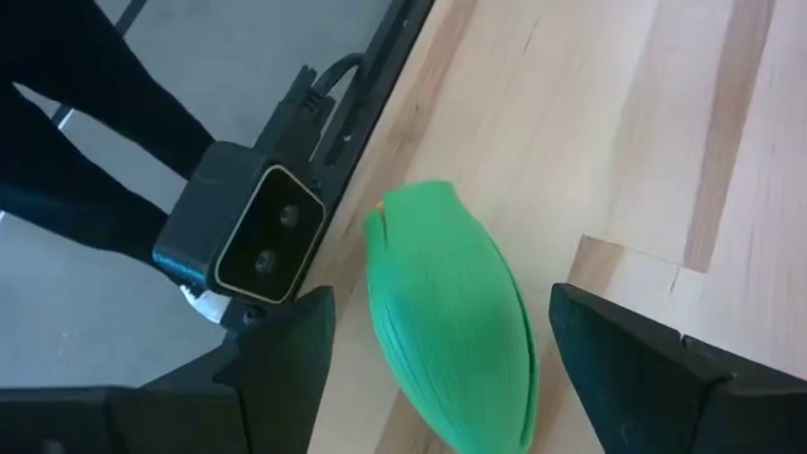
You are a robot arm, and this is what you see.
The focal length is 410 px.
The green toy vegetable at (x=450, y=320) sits 0.008 metres from the gripper's fingertips.
